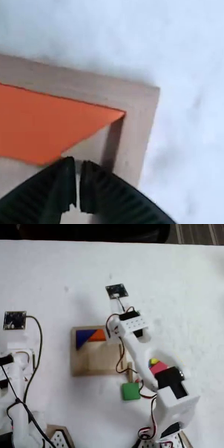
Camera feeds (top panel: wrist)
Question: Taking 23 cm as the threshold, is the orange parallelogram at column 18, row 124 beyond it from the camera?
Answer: no

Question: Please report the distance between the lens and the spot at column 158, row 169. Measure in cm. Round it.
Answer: 14 cm

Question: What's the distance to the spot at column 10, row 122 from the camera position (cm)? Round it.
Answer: 12 cm

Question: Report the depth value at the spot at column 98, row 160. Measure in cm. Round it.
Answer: 13 cm

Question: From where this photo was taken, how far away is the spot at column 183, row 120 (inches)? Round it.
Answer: 5 in

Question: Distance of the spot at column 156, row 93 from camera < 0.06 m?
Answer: no

